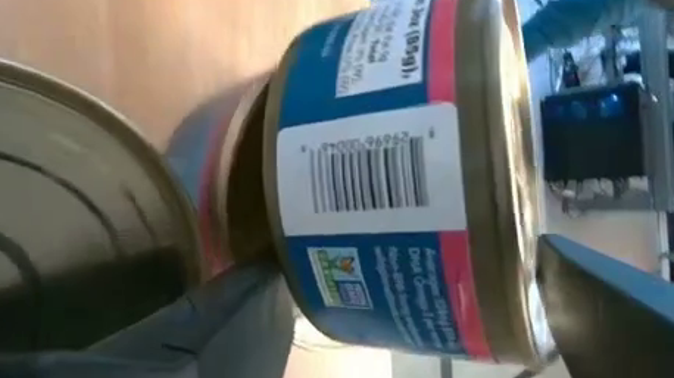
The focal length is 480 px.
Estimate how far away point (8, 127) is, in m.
0.078
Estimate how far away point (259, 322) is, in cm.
7.9
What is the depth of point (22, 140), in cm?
7.9
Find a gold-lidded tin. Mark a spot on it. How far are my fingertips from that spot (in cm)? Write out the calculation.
Where the fingertips would meet: pixel (426, 254), depth ≈ 10.9 cm
Gold-lidded tin: pixel (398, 155), depth ≈ 8.0 cm
Forward = object depth − fingertip depth = 8.0 − 10.9 = -2.9 cm
Right of the fingertips ≈ -0.7 cm
Down from the fingertips ≈ -2.1 cm
Straight-line distance = √(forward² + right² + down²) = √((-2.9)² + (-0.7)² + (-2.1)²) = 3.6 cm
